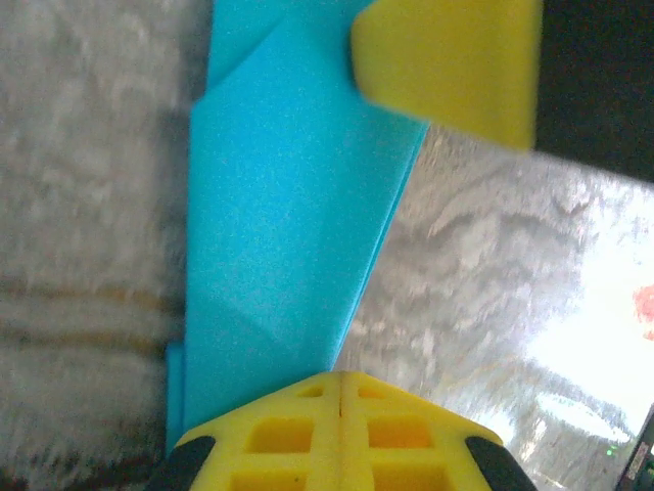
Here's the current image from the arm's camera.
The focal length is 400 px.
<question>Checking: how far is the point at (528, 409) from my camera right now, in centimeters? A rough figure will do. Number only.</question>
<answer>18</answer>
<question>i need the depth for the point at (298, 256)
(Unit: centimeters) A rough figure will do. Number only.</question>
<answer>8</answer>
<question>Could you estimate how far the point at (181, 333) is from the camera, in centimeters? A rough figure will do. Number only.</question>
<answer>7</answer>
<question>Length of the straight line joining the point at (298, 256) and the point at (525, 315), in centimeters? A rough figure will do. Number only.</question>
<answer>12</answer>
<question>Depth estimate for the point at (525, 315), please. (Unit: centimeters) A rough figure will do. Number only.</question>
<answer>16</answer>
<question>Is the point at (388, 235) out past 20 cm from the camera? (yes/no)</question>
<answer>no</answer>
